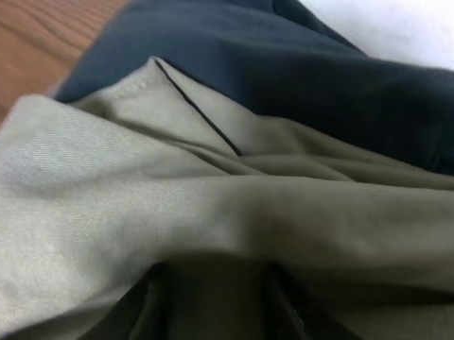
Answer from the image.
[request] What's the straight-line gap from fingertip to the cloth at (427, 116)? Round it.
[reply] Around 10 centimeters.
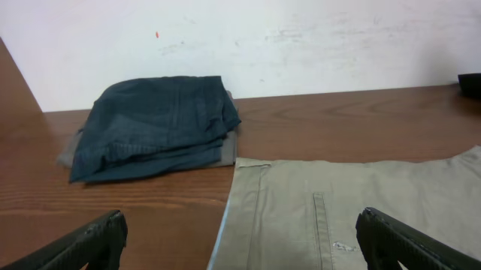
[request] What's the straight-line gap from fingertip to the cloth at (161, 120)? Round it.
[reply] Around 37 centimeters.
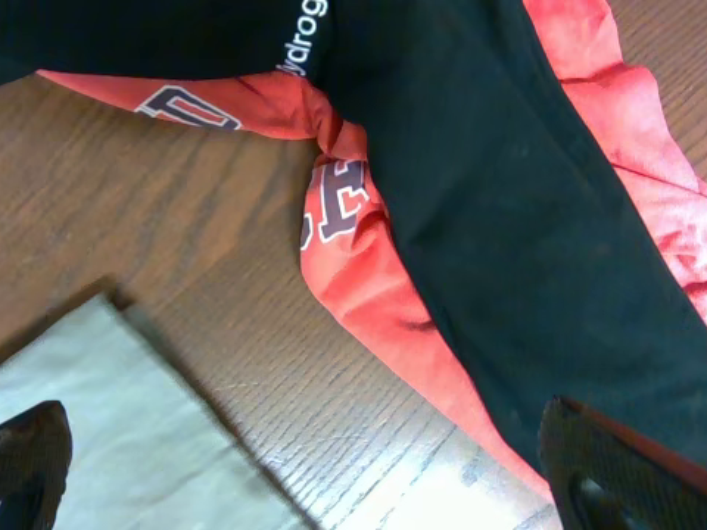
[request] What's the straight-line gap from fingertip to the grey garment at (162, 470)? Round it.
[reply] Around 18 centimeters.
